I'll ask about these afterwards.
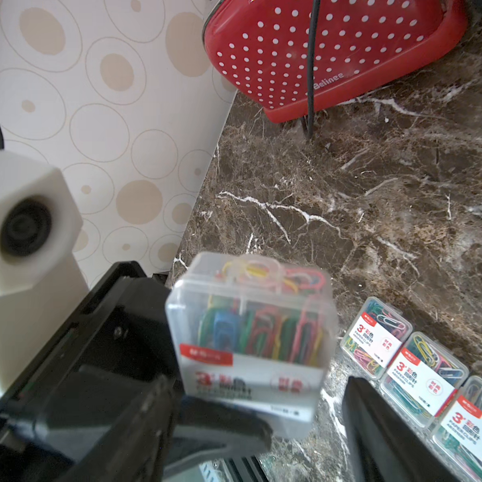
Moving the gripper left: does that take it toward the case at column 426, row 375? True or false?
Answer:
False
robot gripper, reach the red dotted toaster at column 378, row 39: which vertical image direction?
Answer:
Up
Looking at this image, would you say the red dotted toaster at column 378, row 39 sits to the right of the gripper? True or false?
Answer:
True
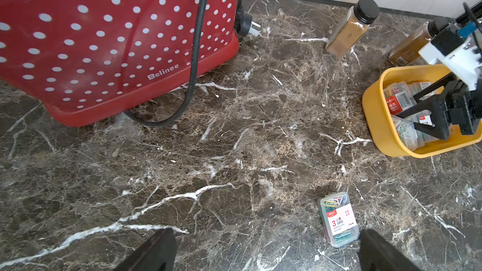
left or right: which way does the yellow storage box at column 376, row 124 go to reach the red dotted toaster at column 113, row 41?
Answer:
Left
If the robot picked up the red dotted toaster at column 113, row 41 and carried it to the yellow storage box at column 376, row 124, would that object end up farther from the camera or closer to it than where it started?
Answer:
Farther
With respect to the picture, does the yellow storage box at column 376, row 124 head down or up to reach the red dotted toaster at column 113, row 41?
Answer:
Up
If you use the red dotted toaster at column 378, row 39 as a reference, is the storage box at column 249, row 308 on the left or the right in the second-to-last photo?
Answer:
Left
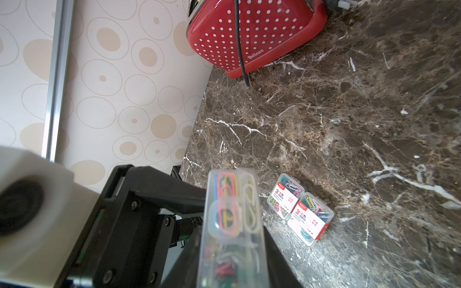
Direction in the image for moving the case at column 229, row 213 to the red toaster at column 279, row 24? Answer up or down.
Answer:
Up
